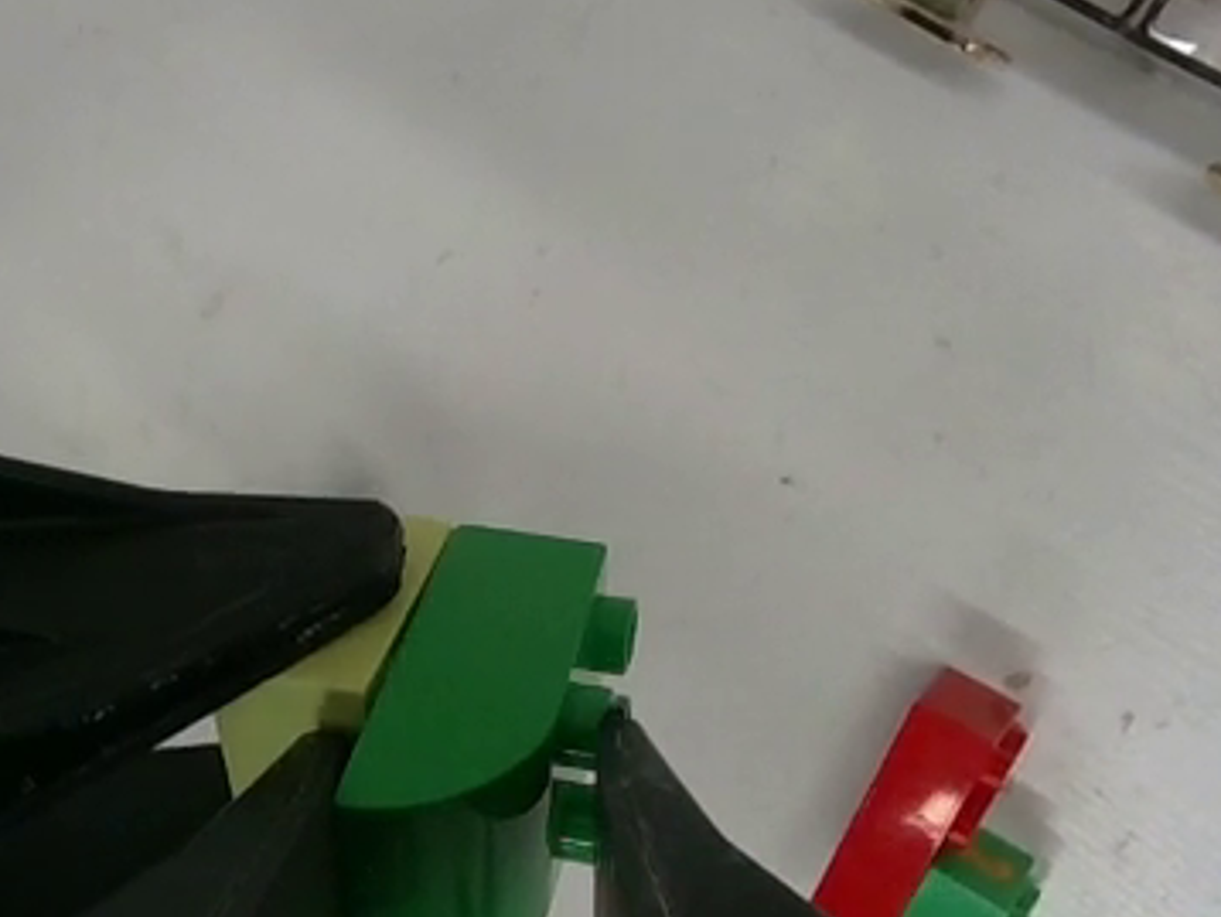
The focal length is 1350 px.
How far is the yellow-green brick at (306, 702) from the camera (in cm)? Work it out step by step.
Real span ≈ 3.4 cm
Edges: (229, 785), (430, 572)
Span in pixels = sqrt((430 - 229)^2 + (785 - 572)^2) = 293 px
Distance = focal length * real span / span in pixels = 1350 * 3.4 / 293 = 15.7 cm
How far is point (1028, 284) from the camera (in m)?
0.290
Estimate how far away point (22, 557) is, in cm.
15.6
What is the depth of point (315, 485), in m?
0.400
